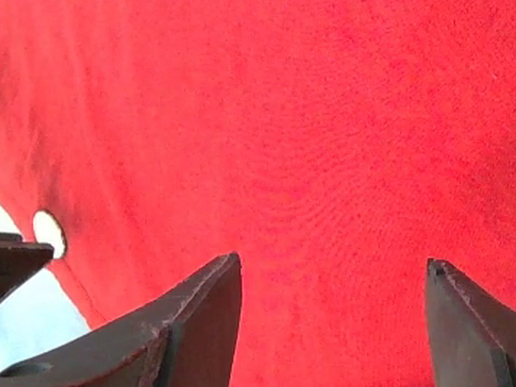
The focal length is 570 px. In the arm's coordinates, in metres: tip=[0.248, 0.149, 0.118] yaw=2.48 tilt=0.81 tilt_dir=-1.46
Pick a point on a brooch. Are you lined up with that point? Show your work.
Brooch: pixel (50, 234)
Where the gripper would land if lowered straight down: (486, 178)
Offset right in the picture ≈ -0.377 m
Offset up in the picture ≈ -0.118 m
Picture right, in the arm's axes = (cos(yaw), sin(yaw)) = (cos(2.48), sin(2.48)) = (-0.789, 0.614)
Picture up, in the arm's axes = (-sin(yaw), cos(yaw)) = (-0.614, -0.789)
Move = offset right * picture right + offset up * picture up = -0.377 * (-0.789, 0.614) + (-0.118) * (-0.614, -0.789) = (0.370, -0.138) m
Goal = tip + move = (0.248, 0.149) + (0.370, -0.138) = (0.618, 0.011) m
Length of the move = sqrt(0.370^2 + (-0.138)^2) = 0.395 m
Lined up (within 0.02 m)? 0.395 >= 0.02, so no
